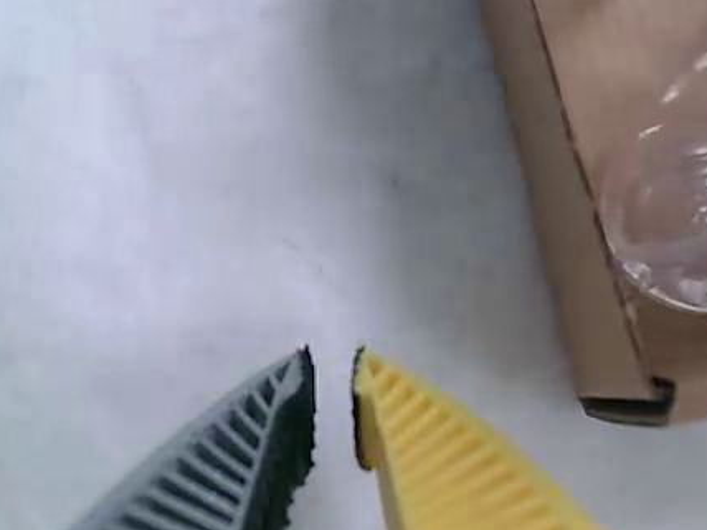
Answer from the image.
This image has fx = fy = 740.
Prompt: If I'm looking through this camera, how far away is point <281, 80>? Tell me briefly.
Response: The range from the camera to point <281, 80> is 17.3 cm.

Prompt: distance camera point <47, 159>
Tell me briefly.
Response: The z-distance from the camera to point <47, 159> is 17.2 cm.

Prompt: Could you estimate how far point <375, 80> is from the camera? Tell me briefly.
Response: Point <375, 80> is at a depth of 17.1 cm.

